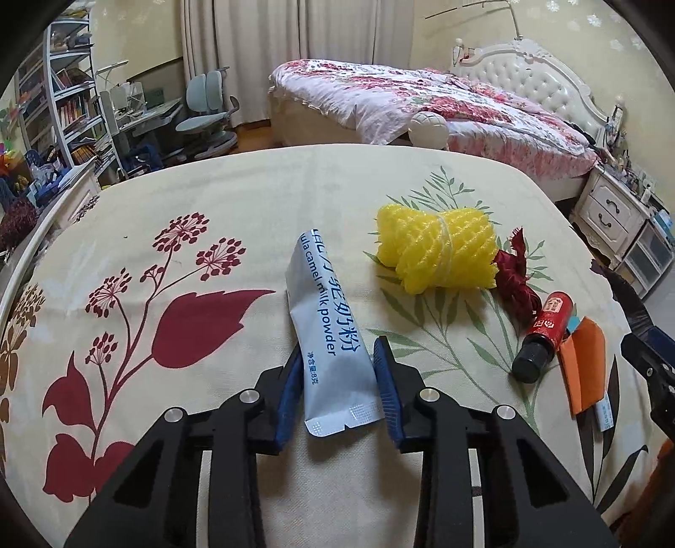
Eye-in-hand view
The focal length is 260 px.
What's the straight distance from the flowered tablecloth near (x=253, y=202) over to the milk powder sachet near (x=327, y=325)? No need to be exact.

approx. 16 cm

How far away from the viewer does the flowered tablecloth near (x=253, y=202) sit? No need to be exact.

approx. 22 cm

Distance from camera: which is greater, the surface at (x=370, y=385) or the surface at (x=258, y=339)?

the surface at (x=258, y=339)

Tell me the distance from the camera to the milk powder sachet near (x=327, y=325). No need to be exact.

approx. 11 cm

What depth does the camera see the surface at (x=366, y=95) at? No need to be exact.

approx. 59 cm

